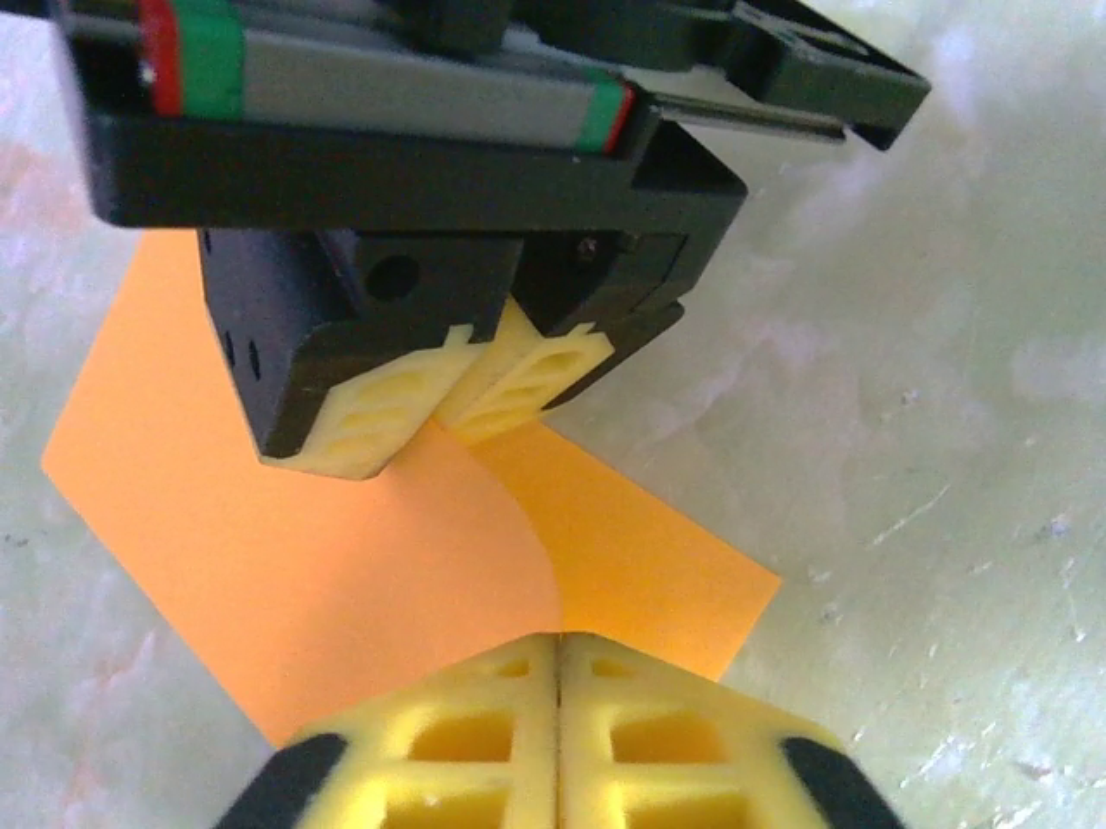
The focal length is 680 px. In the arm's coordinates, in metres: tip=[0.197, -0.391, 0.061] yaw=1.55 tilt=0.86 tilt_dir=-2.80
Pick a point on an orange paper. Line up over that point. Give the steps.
Orange paper: at (647, 579)
Going straight down, the gripper lands at: (647, 622)
Offset right in the image ≈ 0.000 m
Offset up in the image ≈ 0.009 m
Image right, in the arm's axes = (cos(yaw), sin(yaw)) = (cos(1.55), sin(1.55)) = (0.021, 1.000)
Image up, in the arm's axes = (-sin(yaw), cos(yaw)) = (-1.000, 0.021)
Move = offset right * image right + offset up * image up = 0.000 * (0.021, 1.000) + 0.009 * (-1.000, 0.021) = (-0.009, 0.000) m
Goal = tip + move = (0.197, -0.391) + (-0.009, 0.000) = (0.188, -0.391) m
Length of the move = sqrt((-0.009)^2 + 0.000^2) = 0.009 m
Already lined up (within 0.02 m)? 0.009 < 0.02, so yes
